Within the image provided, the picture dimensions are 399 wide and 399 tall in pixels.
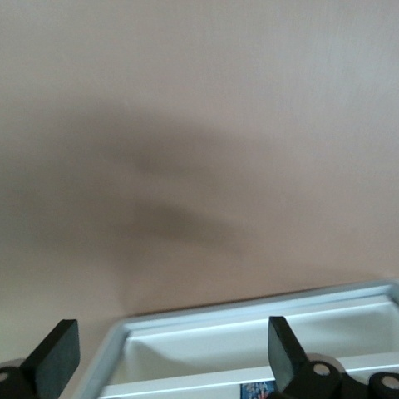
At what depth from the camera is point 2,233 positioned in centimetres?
32.6

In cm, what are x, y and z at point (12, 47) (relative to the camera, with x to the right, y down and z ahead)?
(-15.4, -12.6, 26.4)

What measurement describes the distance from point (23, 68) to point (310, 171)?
25.6 cm

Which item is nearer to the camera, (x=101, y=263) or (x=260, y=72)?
(x=260, y=72)

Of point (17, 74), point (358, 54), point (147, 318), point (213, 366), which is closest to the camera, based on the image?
point (358, 54)

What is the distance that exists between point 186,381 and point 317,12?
0.28 meters

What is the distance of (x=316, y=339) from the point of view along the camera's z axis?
0.907 ft

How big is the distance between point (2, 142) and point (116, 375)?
0.23m

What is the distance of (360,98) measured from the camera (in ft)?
0.80

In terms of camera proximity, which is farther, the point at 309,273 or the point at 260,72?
the point at 309,273

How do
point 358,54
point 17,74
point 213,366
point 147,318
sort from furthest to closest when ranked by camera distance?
point 147,318
point 213,366
point 17,74
point 358,54

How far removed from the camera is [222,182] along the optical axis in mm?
280

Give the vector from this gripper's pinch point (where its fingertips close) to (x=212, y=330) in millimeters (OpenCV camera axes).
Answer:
(24, 59, 137)

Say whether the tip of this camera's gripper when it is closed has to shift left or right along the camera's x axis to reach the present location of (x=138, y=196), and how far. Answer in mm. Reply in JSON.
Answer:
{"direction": "left", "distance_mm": 43}

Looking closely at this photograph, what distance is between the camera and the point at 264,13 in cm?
23.4

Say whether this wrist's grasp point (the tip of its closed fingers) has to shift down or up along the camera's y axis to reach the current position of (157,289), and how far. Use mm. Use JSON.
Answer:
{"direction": "down", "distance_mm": 27}

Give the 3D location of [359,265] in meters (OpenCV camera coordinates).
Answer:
(0.144, 0.059, 0.289)

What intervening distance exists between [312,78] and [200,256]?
0.589ft

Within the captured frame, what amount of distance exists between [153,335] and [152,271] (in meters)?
0.06

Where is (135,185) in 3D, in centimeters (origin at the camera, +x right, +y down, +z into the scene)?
(-5.7, -1.3, 29.1)

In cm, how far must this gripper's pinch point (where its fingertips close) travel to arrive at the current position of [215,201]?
14.0

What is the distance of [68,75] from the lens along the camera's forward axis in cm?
26.6

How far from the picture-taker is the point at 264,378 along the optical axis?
0.738 ft

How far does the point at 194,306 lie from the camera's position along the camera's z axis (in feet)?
1.07

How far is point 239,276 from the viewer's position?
12.12 inches

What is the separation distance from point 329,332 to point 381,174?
0.458 ft

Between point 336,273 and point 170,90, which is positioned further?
point 336,273
